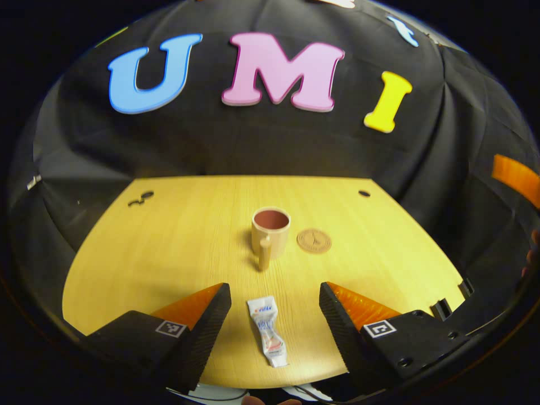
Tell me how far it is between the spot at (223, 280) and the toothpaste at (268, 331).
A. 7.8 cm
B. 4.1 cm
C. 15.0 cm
C
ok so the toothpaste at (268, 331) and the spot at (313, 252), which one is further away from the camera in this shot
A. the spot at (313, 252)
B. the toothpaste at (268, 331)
A
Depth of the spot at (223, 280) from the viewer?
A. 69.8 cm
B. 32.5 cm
B
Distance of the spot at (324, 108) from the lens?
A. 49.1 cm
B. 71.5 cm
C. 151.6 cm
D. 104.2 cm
A
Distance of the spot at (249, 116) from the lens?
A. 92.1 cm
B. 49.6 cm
B
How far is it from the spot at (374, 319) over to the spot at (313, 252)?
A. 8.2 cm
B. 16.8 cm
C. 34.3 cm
C
